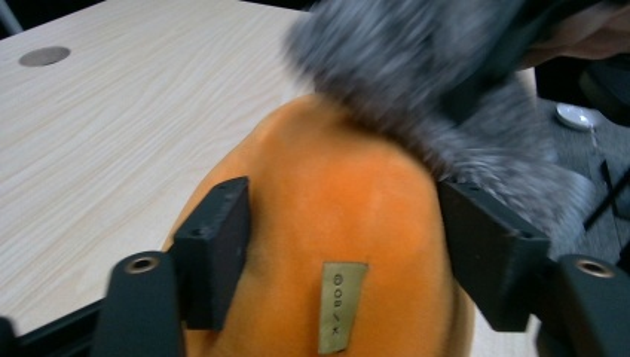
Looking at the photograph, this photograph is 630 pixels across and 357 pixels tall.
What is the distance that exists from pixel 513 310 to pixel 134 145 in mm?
279

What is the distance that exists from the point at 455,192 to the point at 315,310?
4.5 cm

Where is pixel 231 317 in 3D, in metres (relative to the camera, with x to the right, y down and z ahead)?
(-0.021, 0.034, 0.079)

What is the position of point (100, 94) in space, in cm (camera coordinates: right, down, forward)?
(-21.0, -8.2, 31.3)

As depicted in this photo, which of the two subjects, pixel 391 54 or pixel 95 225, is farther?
pixel 95 225

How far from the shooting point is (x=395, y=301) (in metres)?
0.08

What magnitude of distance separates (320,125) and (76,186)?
0.737 feet

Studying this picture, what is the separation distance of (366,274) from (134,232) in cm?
18.4

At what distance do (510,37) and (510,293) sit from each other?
2.64 inches

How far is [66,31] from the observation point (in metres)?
0.41

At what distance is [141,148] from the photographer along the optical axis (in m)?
0.26

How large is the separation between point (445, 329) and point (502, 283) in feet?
0.07

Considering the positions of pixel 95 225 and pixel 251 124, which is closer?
pixel 95 225

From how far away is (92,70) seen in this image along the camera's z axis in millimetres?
344

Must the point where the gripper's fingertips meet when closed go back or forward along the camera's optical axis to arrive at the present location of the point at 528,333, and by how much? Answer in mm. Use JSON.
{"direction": "forward", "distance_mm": 54}

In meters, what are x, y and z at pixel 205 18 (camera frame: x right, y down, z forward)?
(-0.151, -0.221, 0.444)

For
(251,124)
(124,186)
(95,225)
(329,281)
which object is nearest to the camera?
(329,281)

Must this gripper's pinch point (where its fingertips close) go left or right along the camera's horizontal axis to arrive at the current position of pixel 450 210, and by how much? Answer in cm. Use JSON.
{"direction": "right", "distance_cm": 2.6}

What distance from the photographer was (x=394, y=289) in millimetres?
76

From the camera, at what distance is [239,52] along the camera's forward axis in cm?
37.5

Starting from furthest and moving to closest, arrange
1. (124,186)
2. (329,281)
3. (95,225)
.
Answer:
(124,186), (95,225), (329,281)

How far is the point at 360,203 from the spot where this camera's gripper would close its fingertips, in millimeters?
35

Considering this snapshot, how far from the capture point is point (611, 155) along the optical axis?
1275 mm

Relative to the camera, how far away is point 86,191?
0.23m

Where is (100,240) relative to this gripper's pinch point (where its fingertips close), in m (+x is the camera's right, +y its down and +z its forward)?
(-0.145, 0.031, 0.089)

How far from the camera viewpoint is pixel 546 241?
0.06m

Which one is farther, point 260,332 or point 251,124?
point 251,124
